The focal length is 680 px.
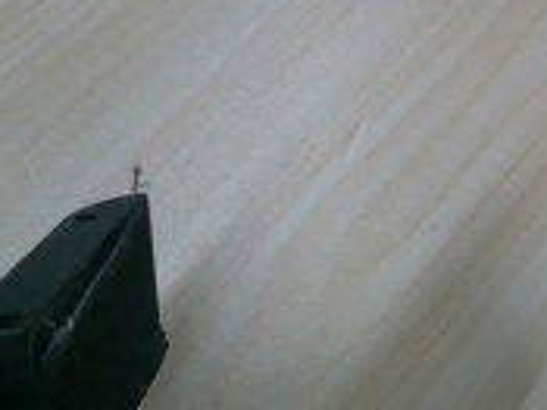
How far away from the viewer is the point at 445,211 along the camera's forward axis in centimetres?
12.4

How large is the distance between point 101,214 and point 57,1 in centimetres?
7.0

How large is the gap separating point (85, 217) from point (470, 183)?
0.236 feet

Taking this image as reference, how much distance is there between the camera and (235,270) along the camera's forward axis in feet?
0.392

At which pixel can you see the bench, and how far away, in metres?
[301,45], 0.136 metres

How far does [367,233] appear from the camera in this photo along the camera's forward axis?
122 mm

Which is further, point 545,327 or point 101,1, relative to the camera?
point 101,1

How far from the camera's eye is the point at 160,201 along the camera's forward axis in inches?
4.88

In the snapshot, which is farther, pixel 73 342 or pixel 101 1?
pixel 101 1

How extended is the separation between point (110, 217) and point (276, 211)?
4.3 cm

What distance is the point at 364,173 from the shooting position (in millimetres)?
126

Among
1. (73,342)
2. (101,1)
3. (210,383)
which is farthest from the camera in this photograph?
(101,1)

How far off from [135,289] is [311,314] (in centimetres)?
3.8

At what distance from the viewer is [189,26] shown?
137 mm

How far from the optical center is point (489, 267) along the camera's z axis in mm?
120

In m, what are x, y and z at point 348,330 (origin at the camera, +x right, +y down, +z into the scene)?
(0.013, 0.021, 0.116)

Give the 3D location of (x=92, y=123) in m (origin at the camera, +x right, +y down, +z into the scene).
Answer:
(-0.033, -0.015, 0.129)

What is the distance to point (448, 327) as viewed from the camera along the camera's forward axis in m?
0.116
